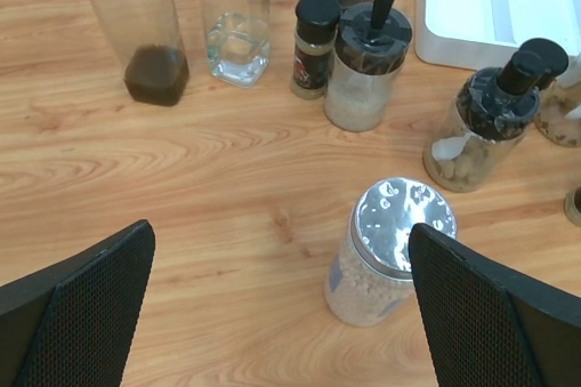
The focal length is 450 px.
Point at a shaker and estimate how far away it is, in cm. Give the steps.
Location: (376, 32)
Edge pixels: (336, 47), (400, 68)
Size in the image = √((400 − 336)² + (68 − 47)²) = 67 px
Actual size ≈ 5.7 cm
Depth = focal length × actual size / size in the image = 450 × 5.7 / 67 = 38.3 cm
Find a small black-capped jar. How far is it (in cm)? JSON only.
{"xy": [317, 11], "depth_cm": 38.3}
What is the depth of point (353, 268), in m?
0.27
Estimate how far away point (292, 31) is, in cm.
51.4
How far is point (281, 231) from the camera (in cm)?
39.7
